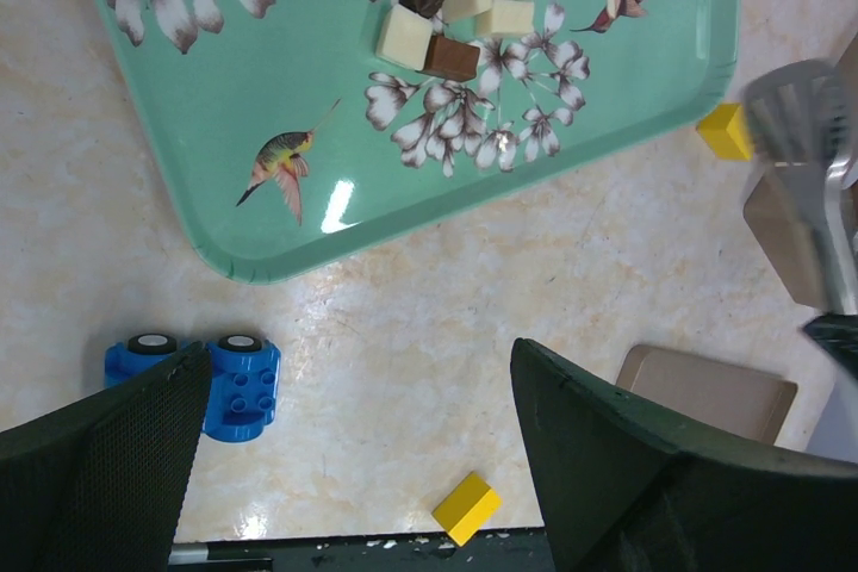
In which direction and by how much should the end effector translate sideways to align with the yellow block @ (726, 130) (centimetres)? 30.0 right
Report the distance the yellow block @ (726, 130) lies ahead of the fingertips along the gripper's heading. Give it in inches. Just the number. 11.3
